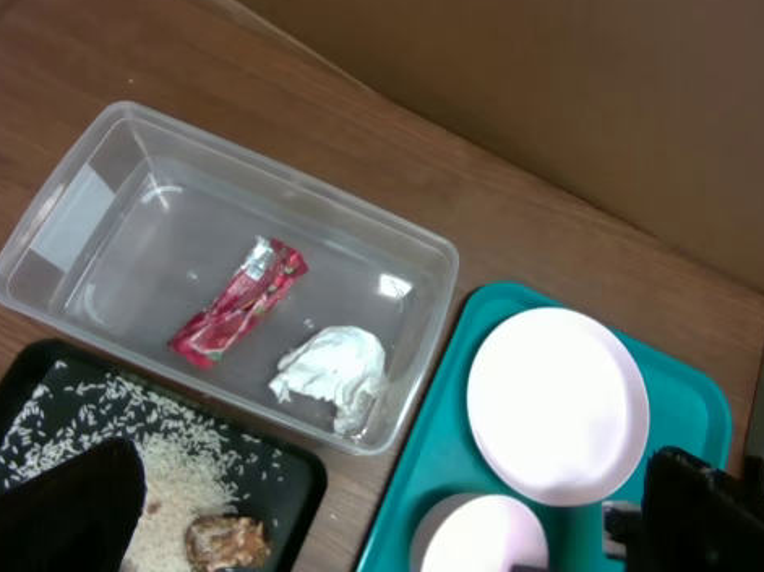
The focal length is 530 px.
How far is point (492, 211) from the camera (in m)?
0.580
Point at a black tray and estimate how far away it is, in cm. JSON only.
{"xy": [281, 480], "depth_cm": 46.1}
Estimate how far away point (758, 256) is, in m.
0.559
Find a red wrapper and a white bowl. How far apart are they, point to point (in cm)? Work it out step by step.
Red wrapper: at (273, 266), depth ≈ 47.9 cm
White bowl: at (558, 407), depth ≈ 52.2 cm
Difference in the image plane ≈ 30.6 cm
Depth difference = 52.2 − 47.9 = 4.3 cm
Straight-line distance = √(difference in the image plane² + depth difference²) = √(30.6² + 4.3²) = 30.9 cm
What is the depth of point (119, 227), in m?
0.494
